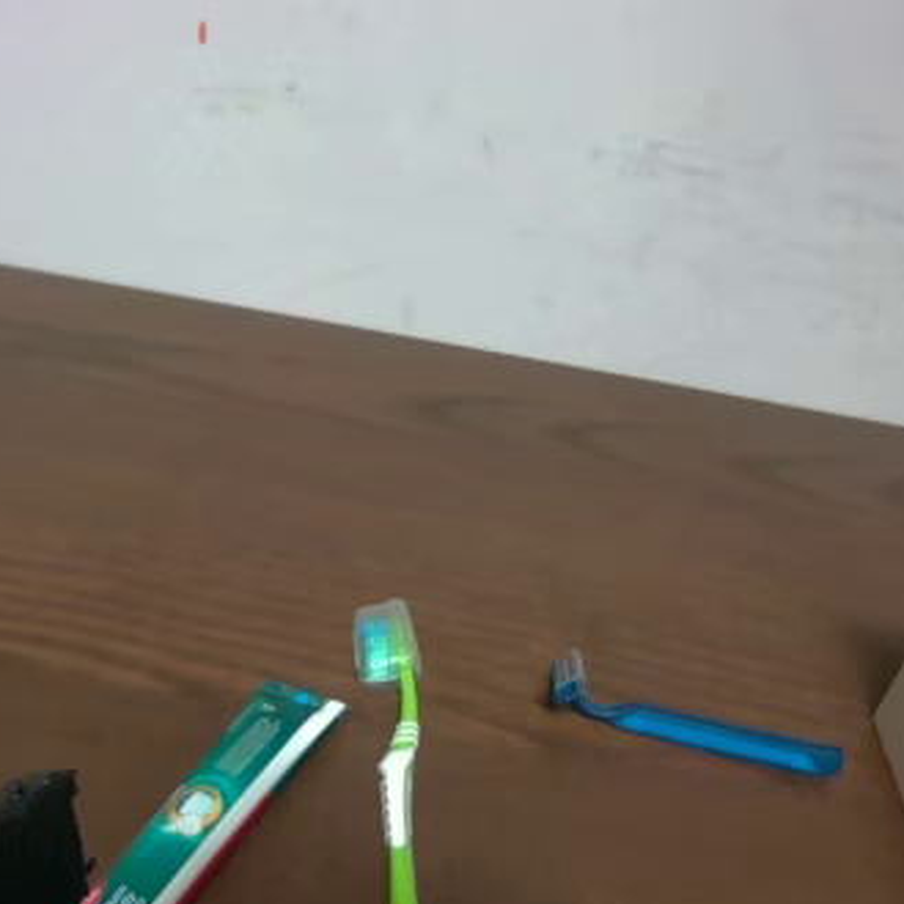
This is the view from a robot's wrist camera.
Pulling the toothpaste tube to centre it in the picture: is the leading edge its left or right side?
right

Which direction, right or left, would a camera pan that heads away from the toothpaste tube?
right

